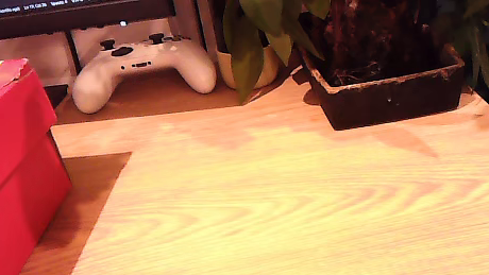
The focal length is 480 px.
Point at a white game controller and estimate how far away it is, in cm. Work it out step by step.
Pixel: (178, 52)
Edges: (76, 81), (208, 57)
Span in the image = √((208 − 76)² + (81 − 57)²) = 134 px
True span ≈ 14.7 cm
Depth = focal length × true span ÷ span in the image = 480 × 14.7 ÷ 134 = 52.7 cm
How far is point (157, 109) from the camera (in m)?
0.530
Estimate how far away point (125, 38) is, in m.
0.571
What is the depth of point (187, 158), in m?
0.437
